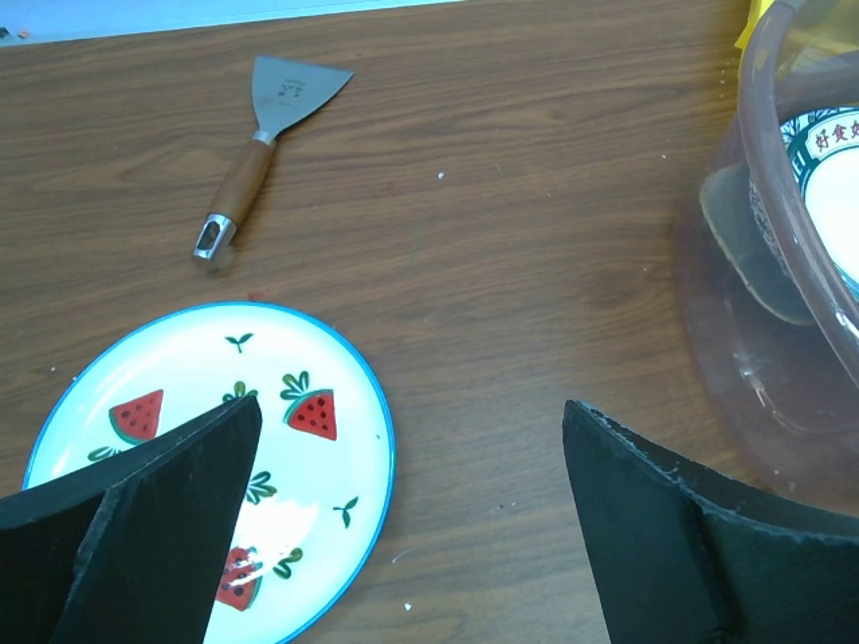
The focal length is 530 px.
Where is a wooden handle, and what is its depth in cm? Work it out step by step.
Pixel: (239, 187)
Endpoints: (228, 171), (259, 186)
Size in the image = √((259 − 228)² + (186 − 171)²) = 34 px
Physical size ≈ 2.4 cm
Distance = focal length × physical size ÷ size in the image = 530 × 2.4 ÷ 34 = 37.4 cm
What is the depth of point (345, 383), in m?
0.326
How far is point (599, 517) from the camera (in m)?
0.116
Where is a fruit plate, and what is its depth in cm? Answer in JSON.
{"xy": [317, 497], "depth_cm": 30.2}
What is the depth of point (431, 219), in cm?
40.4
